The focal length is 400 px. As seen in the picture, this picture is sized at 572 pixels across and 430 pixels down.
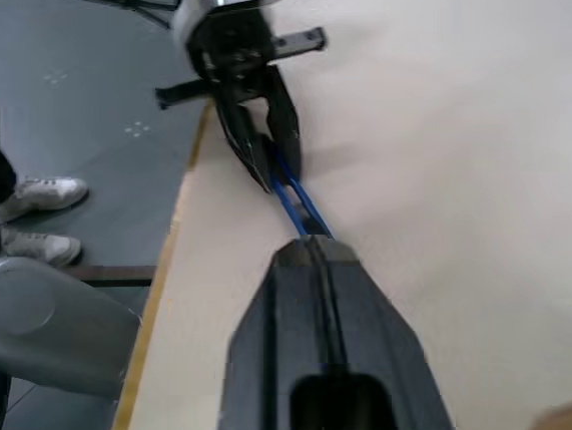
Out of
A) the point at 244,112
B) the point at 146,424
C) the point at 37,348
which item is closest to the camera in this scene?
the point at 146,424

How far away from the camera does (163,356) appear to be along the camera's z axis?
0.18 metres

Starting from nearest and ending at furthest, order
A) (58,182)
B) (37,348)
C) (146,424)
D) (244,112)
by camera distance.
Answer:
1. (146,424)
2. (244,112)
3. (37,348)
4. (58,182)

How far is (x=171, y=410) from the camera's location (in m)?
0.17

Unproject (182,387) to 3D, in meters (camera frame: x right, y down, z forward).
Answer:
(-0.047, 0.078, 0.179)

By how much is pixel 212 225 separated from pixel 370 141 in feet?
0.40

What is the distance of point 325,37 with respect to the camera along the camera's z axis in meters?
0.25

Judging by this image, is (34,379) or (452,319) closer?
(452,319)

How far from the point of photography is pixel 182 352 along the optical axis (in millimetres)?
188

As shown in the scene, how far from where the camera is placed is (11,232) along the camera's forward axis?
39.19 inches

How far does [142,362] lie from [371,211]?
146 mm

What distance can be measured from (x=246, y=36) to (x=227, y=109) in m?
0.04

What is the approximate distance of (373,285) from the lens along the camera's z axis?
2.89 inches

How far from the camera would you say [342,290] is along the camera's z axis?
0.227ft

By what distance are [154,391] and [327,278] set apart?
5.56 inches

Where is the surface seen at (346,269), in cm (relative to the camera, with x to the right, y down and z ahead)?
(1.1, 1.0, 7.4)

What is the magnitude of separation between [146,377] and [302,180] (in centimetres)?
14.1

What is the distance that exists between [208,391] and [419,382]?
0.464 ft

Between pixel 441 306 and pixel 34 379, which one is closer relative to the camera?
pixel 441 306

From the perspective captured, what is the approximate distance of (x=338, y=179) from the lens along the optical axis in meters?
0.25

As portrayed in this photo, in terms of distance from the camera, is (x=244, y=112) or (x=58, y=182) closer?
(x=244, y=112)

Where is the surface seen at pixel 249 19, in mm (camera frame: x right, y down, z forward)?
(-20, -108, 219)

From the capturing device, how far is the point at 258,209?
23.7cm
